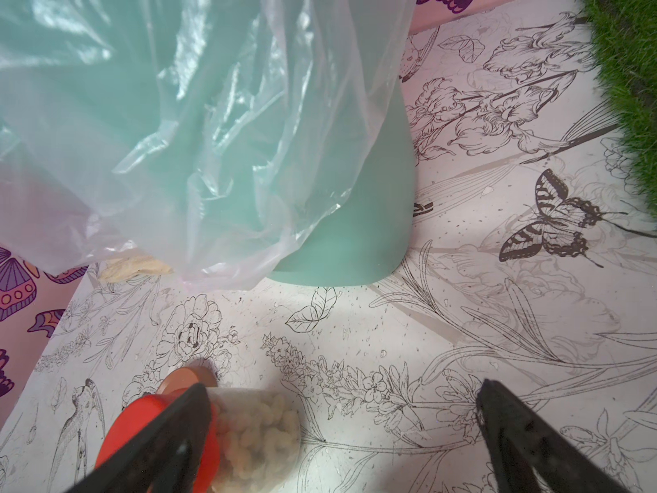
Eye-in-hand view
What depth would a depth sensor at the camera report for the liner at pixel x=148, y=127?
0.086 m
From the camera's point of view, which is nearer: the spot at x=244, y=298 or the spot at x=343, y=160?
the spot at x=343, y=160
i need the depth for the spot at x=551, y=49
0.281 m
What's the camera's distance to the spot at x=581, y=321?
0.189 m
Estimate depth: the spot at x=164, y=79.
0.077 m
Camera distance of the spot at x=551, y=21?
0.295 m
